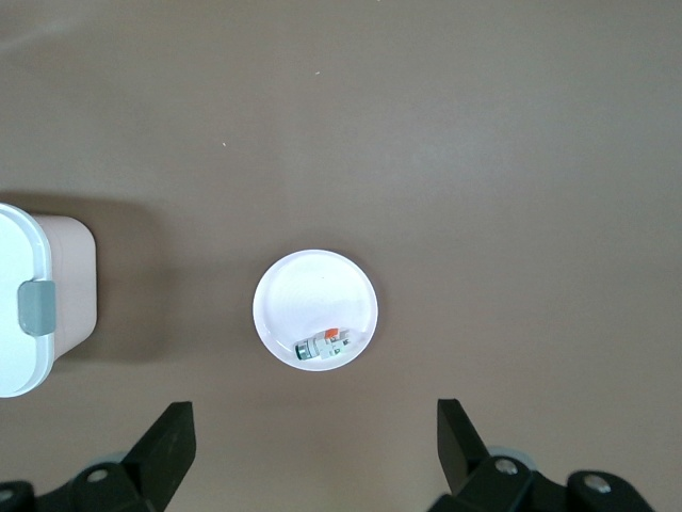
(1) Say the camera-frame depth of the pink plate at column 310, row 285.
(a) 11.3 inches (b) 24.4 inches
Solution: b
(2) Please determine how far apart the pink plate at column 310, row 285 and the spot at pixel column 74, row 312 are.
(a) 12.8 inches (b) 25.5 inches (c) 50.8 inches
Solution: a
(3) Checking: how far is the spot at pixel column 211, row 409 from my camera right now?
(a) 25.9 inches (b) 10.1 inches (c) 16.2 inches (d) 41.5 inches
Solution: a
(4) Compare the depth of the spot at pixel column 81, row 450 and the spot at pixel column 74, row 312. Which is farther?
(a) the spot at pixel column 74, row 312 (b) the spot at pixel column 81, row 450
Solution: b
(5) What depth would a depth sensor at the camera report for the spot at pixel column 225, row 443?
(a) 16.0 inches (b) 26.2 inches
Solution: b
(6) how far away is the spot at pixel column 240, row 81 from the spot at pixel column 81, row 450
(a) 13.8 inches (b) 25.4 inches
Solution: b
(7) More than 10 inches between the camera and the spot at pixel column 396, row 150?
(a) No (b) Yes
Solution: b
